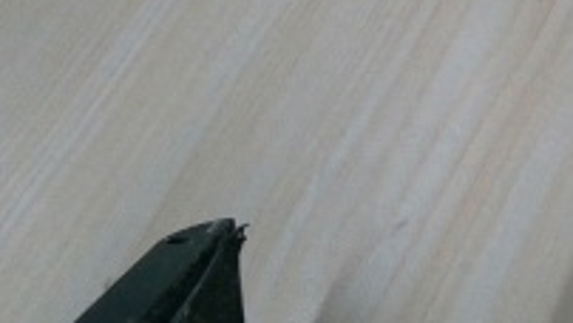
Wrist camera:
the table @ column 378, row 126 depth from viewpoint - 13.7 cm
